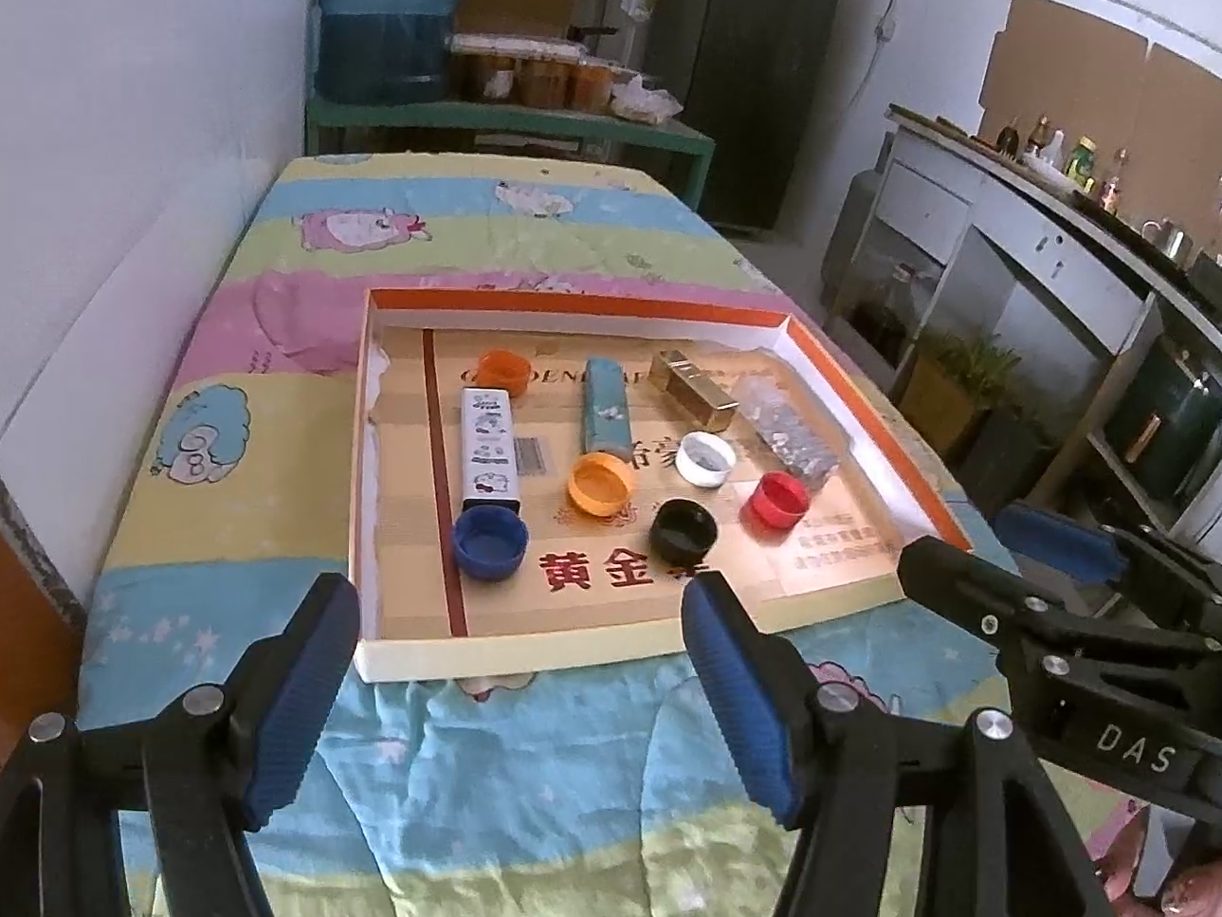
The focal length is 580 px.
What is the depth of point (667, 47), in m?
1.781
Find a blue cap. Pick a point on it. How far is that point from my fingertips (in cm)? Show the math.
Where the fingertips would meet: pixel (523, 578), depth: about 13.1 cm
Blue cap: pixel (491, 538), depth: about 23.6 cm
Forward = object depth - fingertip depth = 23.6 - 13.1 = 10.5 cm
Right of the fingertips: about -1.3 cm
Down from the fingertips: about 1.1 cm
Straight-line distance = sqrt(forward^2 + right^2 + down^2) = sqrt(10.5^2 + (-1.3)^2 + 1.1^2) = 10.6 cm
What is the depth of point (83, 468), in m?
0.201
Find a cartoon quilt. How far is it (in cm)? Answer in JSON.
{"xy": [549, 834], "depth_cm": 15.5}
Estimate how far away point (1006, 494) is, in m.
0.955
